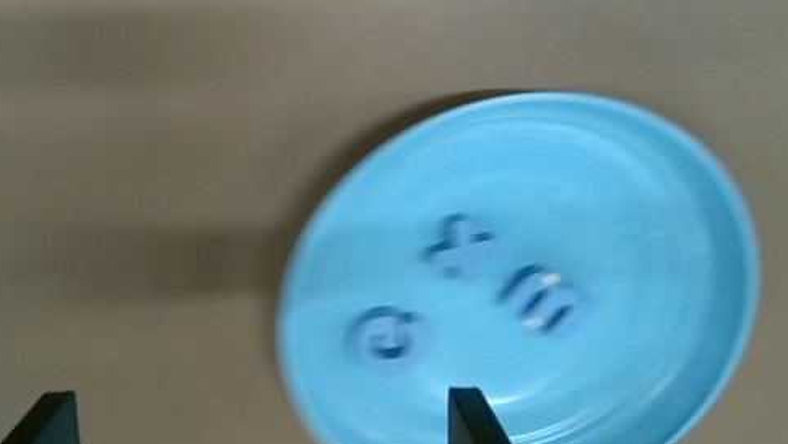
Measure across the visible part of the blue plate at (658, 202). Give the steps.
Physical size ≈ 19.9 cm
Edges: (277, 334), (758, 259)
Size in the image = √((758 − 277)² + (334 − 259)²) = 487 px
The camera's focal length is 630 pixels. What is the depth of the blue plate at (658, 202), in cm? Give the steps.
Distance from the camera = focal length × physical size ÷ size in the image = 630 × 19.9 ÷ 487 = 25.7 cm
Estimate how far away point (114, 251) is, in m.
0.270
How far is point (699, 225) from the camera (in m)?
0.263
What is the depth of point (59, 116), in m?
0.251
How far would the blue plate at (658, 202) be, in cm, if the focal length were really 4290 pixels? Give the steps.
Distance from the camera = focal length × physical size ÷ size in the image = 4290 × 19.9 ÷ 487 = 175.3 cm
